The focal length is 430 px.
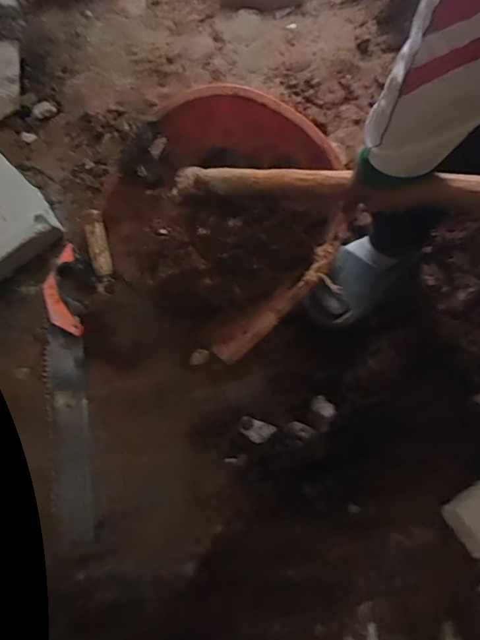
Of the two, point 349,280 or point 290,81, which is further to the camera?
point 290,81

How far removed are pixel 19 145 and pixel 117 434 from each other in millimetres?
637

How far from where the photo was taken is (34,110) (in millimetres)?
924

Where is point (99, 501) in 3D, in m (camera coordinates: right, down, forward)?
(-0.239, 0.307, 0.728)

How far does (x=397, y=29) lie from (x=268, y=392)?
825 millimetres

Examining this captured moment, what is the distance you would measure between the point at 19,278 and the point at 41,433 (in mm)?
302

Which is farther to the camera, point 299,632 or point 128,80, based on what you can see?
point 128,80

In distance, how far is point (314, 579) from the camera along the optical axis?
2.489 ft

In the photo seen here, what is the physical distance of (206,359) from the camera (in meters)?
0.779

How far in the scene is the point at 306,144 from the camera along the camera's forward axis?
2.512 ft

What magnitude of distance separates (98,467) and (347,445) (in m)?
0.436

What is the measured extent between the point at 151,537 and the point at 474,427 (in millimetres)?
578

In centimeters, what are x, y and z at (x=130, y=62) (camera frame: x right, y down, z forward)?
(-24.0, -56.7, 94.4)

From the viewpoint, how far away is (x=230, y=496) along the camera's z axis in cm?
73.6

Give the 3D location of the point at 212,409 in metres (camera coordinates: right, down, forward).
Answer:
(-0.049, 0.159, 0.762)

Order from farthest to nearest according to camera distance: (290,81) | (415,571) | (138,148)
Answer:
1. (290,81)
2. (138,148)
3. (415,571)

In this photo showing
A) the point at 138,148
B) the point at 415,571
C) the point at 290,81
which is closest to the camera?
the point at 415,571

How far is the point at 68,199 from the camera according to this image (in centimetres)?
85.8

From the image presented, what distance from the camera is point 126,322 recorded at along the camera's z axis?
2.469 feet

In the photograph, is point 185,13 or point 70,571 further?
point 185,13

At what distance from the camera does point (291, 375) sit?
78.1 cm

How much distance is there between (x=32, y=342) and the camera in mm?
796

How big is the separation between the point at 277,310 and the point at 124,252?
0.316 metres
